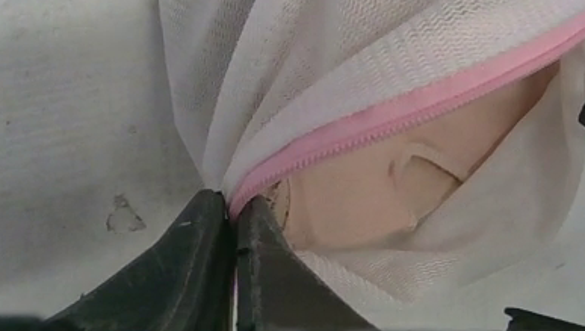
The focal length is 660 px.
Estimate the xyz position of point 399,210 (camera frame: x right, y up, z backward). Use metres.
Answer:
(0.033, -0.014, -0.208)

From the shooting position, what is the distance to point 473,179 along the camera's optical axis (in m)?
0.225

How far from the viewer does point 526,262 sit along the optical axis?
318mm

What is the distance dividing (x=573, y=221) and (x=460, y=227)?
0.146m

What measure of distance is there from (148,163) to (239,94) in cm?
6.3

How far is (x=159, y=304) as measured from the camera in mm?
83

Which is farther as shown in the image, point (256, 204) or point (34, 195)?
point (34, 195)

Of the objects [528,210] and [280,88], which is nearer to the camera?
[280,88]

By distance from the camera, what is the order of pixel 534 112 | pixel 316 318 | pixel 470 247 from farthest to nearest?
pixel 534 112 > pixel 470 247 > pixel 316 318

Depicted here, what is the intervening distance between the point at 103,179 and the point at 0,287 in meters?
0.043

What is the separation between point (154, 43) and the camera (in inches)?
7.88

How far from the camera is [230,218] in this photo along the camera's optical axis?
13.3 cm

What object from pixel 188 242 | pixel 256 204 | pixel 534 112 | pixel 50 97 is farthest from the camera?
pixel 534 112

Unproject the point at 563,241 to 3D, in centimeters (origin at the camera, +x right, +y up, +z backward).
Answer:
(13.2, -3.7, -33.0)

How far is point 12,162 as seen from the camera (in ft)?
0.603

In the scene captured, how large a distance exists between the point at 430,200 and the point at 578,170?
0.052 meters

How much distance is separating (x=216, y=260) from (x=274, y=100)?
4.7cm

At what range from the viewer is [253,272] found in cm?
9.6

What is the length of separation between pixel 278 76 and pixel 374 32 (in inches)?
0.99

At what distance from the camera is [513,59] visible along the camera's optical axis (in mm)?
119

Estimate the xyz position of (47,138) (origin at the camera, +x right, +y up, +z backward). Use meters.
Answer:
(-0.072, 0.008, -0.188)

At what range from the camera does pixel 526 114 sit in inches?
9.16

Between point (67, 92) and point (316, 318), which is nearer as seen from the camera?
point (316, 318)
